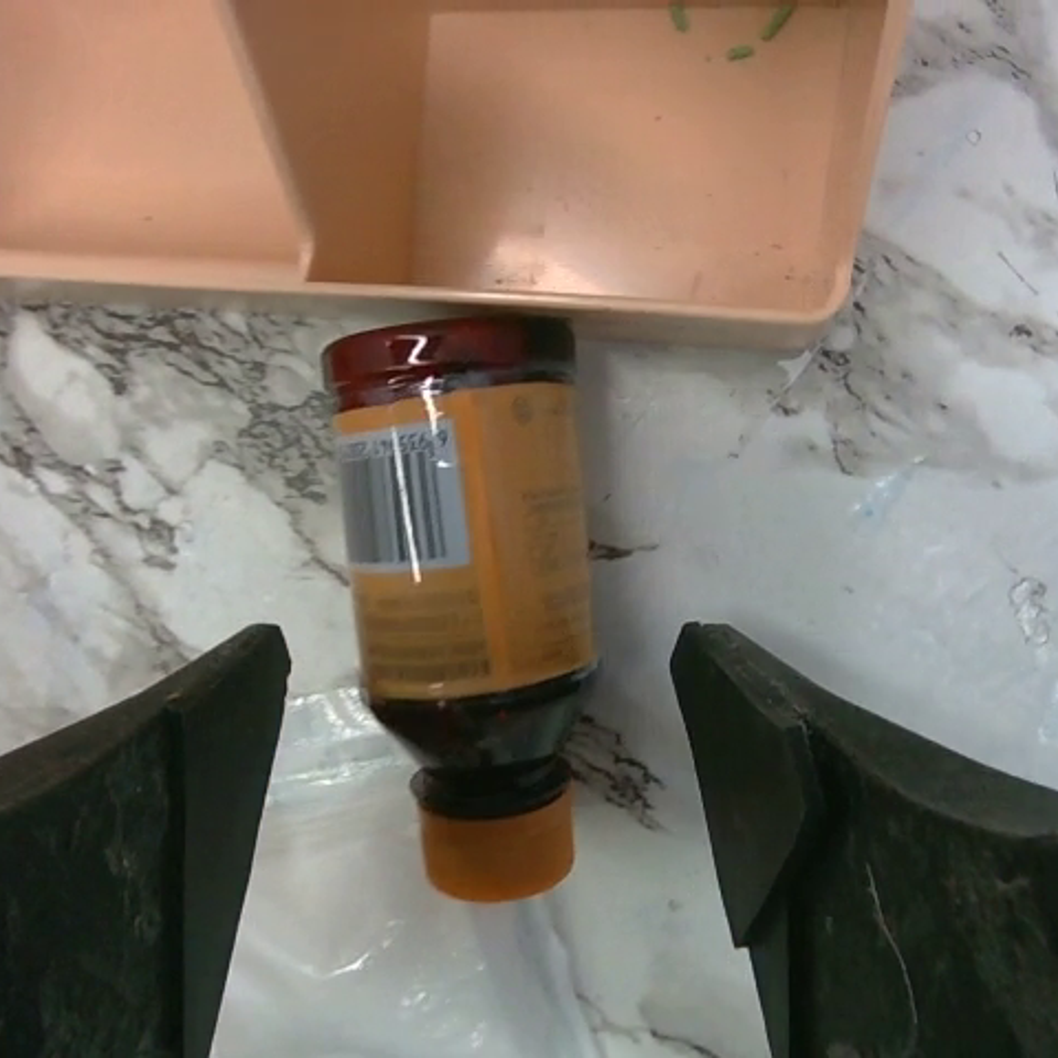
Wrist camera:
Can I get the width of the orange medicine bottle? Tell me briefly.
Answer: Probably around 3.9 centimeters.
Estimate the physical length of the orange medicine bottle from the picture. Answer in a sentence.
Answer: I'd put the orange medicine bottle at 9.8 centimeters.
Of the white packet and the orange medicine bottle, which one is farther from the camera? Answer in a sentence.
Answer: The white packet is further.
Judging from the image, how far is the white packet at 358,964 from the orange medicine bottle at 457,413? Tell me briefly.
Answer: About 12.9 centimeters, straight-line.
